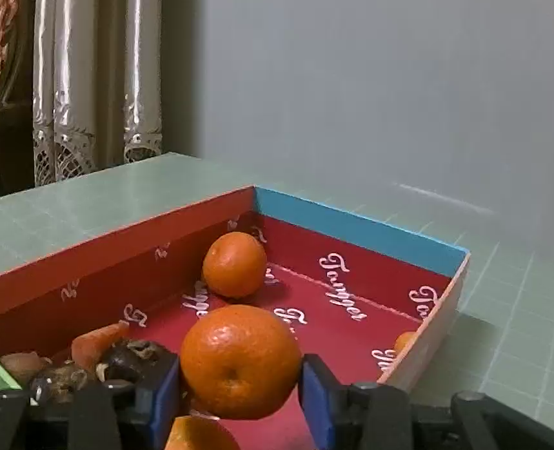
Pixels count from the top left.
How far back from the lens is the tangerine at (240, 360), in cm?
11.8 centimetres

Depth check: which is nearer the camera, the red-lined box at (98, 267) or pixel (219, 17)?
the red-lined box at (98, 267)

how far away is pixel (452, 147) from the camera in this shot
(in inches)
20.4 inches

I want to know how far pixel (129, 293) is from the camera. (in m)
0.281 metres

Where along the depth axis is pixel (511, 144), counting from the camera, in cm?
47.3 centimetres

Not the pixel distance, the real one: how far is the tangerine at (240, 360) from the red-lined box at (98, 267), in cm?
16.8 centimetres

